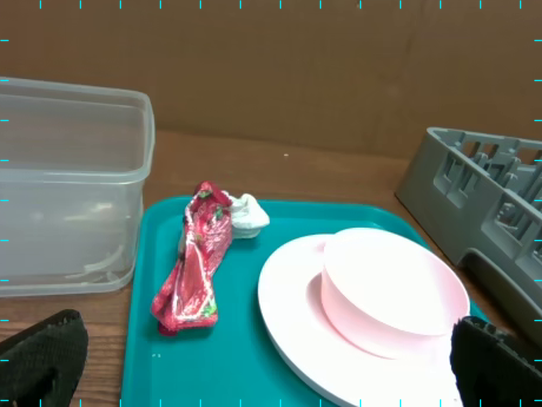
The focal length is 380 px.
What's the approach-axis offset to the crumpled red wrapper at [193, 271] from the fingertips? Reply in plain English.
17.3 cm in the pointing direction.

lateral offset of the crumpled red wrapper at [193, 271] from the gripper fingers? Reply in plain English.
Maybe 6.0 cm to the left.

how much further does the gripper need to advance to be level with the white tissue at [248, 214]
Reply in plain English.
25.4 cm in the pointing direction.

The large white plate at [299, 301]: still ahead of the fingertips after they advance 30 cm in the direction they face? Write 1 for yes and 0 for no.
0

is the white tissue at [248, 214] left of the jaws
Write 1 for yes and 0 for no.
1

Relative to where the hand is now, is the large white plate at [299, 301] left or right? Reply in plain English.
Confirmed: right.

